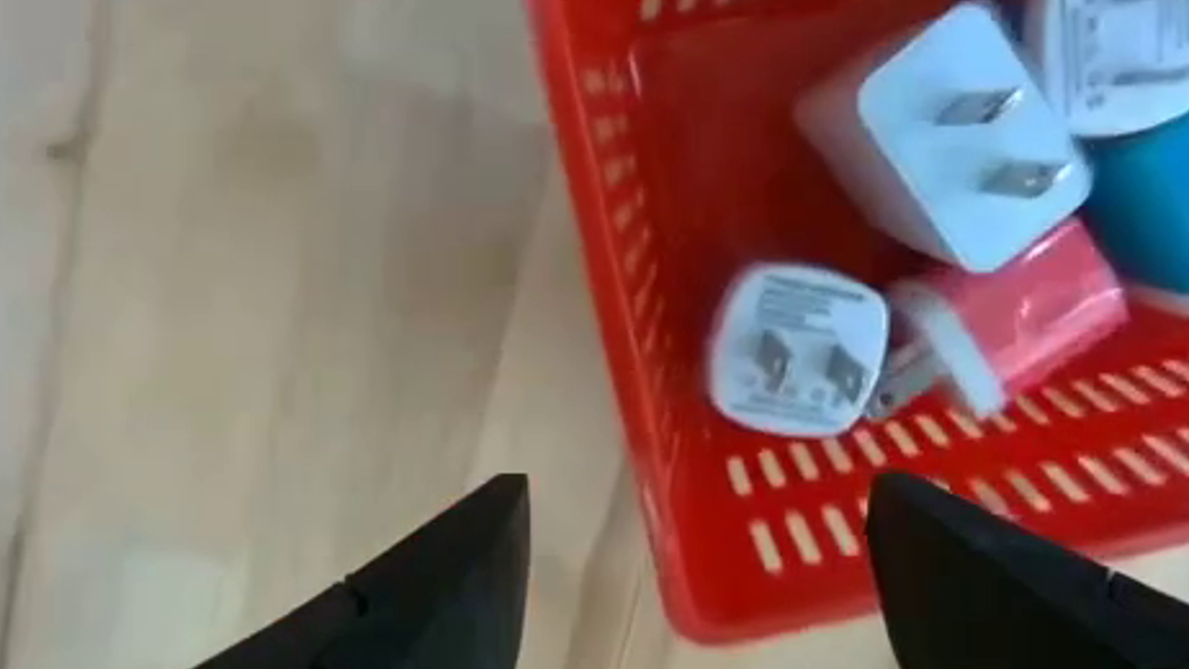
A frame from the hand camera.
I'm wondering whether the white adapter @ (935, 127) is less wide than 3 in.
Yes

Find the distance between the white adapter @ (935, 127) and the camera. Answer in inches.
Maybe 5.3 in.

